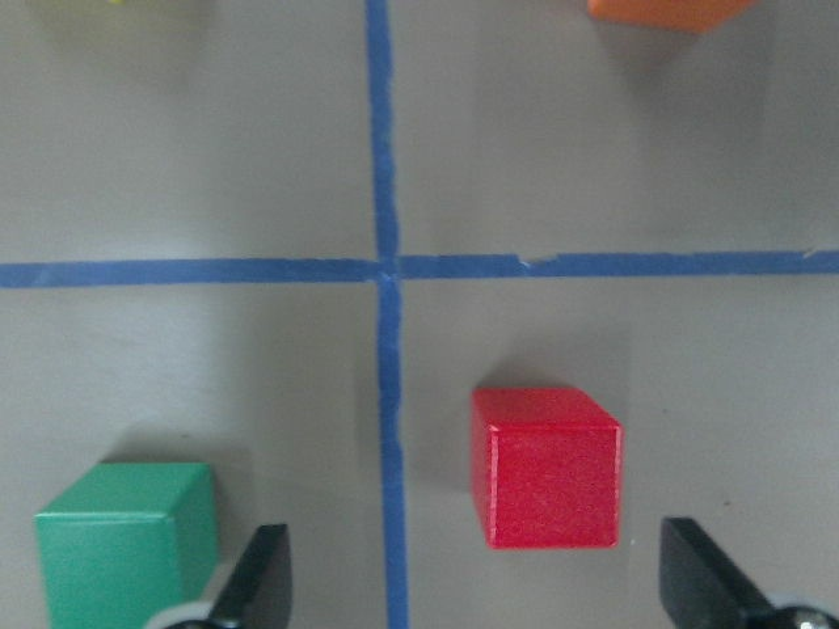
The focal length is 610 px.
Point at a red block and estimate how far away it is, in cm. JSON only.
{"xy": [546, 446], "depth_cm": 21.8}
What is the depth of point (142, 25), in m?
0.23
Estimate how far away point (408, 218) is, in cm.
24.8
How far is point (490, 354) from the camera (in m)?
0.26
